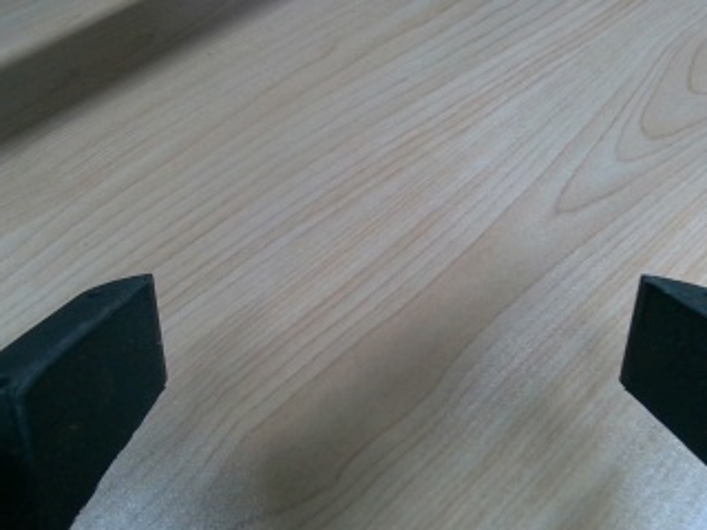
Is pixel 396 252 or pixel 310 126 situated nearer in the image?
pixel 396 252

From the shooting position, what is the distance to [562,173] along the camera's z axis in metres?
0.198

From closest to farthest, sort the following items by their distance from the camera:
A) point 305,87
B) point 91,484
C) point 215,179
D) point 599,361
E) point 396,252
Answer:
point 91,484
point 599,361
point 396,252
point 215,179
point 305,87

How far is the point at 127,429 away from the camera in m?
0.083

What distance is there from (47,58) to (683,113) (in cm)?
35.7

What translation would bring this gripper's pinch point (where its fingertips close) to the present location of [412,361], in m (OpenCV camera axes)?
(0.012, 0.023, 0.039)

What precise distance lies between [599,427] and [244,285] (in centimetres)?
12.3

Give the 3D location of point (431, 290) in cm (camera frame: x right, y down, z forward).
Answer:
(2.7, 0.9, 16.8)

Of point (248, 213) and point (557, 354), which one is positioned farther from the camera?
point (248, 213)

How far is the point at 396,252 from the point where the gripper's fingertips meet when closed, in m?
0.068

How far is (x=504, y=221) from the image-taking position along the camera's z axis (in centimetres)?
18.5

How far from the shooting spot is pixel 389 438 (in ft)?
0.454

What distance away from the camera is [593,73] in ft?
0.782

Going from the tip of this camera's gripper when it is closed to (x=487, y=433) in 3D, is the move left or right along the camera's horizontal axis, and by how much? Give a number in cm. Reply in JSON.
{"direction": "right", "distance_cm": 3.1}

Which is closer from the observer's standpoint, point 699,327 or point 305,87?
point 699,327

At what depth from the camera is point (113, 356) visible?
7.8cm

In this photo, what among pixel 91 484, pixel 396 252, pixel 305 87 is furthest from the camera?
pixel 305 87

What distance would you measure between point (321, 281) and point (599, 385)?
0.095 meters

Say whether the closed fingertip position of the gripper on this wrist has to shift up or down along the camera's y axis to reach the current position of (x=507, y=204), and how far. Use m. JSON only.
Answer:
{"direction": "up", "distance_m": 0.032}

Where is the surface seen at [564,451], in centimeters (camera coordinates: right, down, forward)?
(5.8, 5.1, 13.3)

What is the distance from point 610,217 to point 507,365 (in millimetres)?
77

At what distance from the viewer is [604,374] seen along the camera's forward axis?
0.145 m

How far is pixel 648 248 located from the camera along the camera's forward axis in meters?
0.172

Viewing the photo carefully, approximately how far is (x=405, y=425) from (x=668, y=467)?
70 millimetres

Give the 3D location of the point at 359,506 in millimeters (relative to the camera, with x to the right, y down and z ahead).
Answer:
(1, 65, 128)

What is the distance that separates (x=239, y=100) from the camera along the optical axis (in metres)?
0.249

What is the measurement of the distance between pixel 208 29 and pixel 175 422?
255mm
